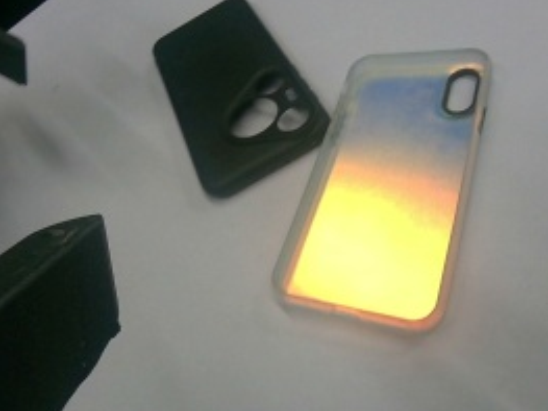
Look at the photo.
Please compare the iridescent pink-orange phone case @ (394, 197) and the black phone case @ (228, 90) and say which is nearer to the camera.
iridescent pink-orange phone case
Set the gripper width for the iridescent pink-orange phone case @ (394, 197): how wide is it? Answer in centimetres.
7.6
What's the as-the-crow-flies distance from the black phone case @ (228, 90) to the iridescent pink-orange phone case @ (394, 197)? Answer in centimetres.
12.7
